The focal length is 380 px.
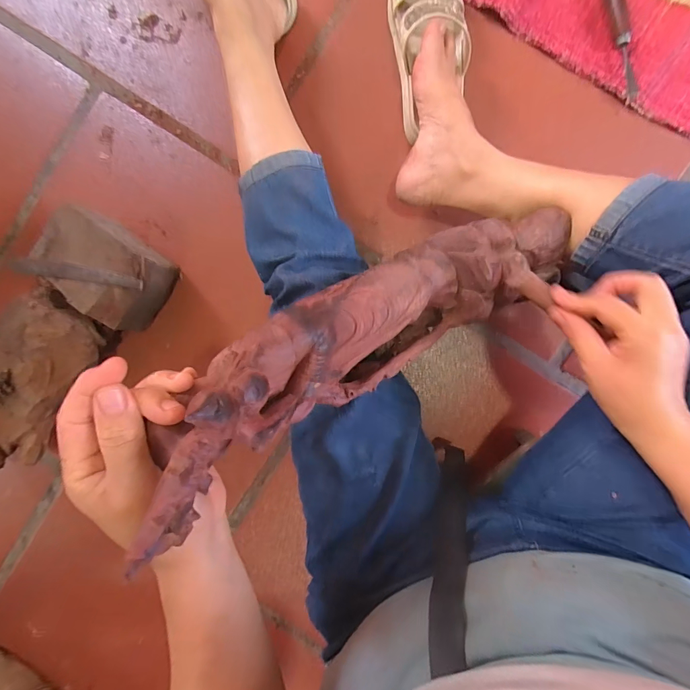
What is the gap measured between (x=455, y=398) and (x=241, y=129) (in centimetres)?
43.6

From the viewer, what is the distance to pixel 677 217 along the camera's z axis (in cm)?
32.8

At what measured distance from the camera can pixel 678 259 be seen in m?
0.325

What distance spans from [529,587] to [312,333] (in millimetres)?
241

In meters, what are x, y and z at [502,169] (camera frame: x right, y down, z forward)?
(0.169, -0.188, 0.405)

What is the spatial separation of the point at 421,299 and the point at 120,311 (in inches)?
14.51

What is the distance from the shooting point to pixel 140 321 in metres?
0.515

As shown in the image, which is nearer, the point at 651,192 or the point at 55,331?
the point at 651,192

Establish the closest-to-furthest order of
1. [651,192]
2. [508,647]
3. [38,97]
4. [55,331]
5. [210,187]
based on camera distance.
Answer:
[508,647], [651,192], [55,331], [210,187], [38,97]

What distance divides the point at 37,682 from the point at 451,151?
95.0cm

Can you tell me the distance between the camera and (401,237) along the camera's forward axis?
0.521m

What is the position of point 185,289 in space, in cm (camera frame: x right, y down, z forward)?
(-22.8, -8.0, 54.2)

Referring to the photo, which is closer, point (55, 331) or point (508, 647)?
point (508, 647)

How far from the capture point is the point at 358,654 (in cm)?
30.7

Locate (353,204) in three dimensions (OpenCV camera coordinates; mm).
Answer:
(12, -195, 523)

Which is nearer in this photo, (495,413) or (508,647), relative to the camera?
(508,647)

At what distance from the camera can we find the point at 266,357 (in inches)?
9.61

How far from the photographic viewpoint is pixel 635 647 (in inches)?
9.80

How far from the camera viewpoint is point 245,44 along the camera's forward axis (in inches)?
17.13

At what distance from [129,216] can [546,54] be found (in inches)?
23.65

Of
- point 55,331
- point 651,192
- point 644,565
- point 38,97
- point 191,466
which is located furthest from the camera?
point 38,97

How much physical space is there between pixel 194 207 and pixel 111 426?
434 millimetres

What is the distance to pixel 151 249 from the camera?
52.0 cm
